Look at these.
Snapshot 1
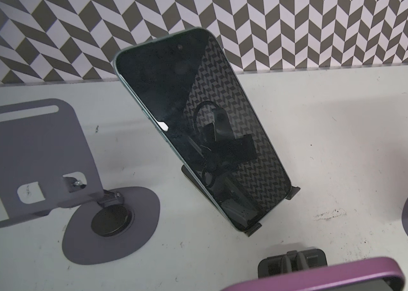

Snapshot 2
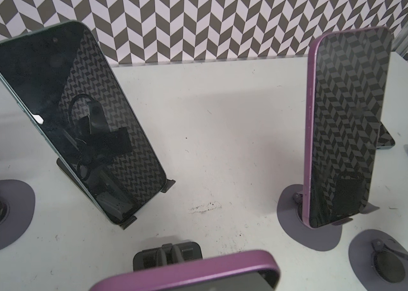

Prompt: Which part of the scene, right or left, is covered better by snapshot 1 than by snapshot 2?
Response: left

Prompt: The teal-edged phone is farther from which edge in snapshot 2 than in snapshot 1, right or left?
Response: right

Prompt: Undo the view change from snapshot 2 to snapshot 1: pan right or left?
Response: right

